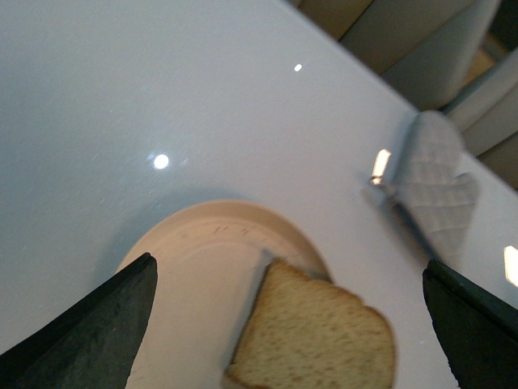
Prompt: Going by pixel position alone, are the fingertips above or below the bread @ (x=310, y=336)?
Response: above

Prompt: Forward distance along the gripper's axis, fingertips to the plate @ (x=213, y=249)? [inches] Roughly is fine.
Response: 6in

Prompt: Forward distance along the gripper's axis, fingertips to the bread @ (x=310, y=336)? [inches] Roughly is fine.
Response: 4in

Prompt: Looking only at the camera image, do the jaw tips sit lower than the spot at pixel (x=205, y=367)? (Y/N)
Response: N

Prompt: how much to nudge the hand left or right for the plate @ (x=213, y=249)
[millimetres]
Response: left: 52mm

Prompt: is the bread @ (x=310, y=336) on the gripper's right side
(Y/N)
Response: Y

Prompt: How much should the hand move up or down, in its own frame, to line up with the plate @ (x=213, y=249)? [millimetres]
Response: down: 125mm

